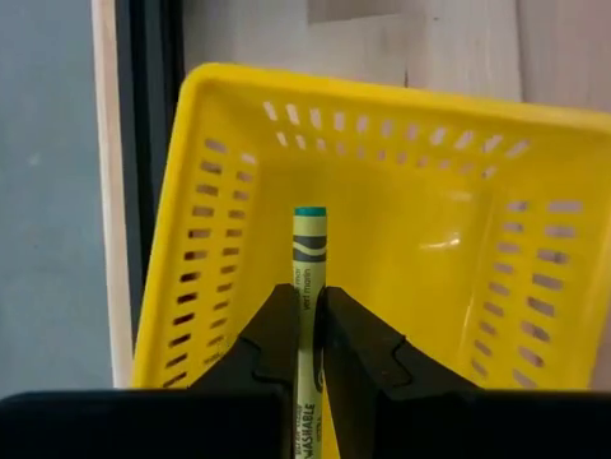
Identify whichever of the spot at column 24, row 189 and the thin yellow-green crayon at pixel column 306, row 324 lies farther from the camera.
The spot at column 24, row 189
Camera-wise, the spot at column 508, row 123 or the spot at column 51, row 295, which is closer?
The spot at column 508, row 123
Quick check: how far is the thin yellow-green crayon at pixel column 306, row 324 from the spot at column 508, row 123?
Approx. 6.8 cm
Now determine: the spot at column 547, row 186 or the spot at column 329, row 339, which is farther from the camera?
The spot at column 547, row 186
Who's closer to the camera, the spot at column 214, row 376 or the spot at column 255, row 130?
The spot at column 214, row 376
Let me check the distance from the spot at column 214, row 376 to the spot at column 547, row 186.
Approx. 10.8 cm
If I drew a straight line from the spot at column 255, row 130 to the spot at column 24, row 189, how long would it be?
Approx. 122.9 cm
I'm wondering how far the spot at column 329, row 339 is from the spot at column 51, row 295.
Approx. 124.0 cm
